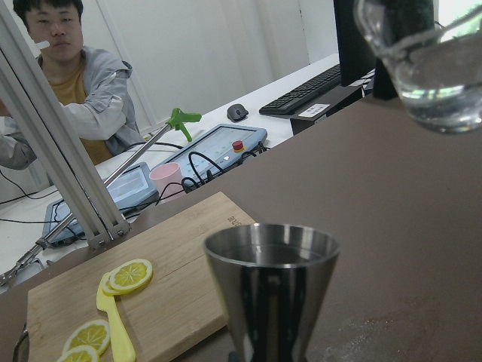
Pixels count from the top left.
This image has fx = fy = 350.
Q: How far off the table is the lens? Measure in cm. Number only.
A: 32.4
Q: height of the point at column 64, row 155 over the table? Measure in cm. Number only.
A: 16.4
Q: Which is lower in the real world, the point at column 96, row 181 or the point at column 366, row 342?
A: point at column 366, row 342
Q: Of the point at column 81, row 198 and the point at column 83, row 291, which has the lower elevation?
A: point at column 83, row 291
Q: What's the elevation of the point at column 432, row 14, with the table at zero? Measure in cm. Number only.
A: 29.6
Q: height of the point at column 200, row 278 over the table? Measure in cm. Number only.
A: 1.5
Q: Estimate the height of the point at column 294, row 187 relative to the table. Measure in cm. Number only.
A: 0.0
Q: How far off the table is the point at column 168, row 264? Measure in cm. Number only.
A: 1.5
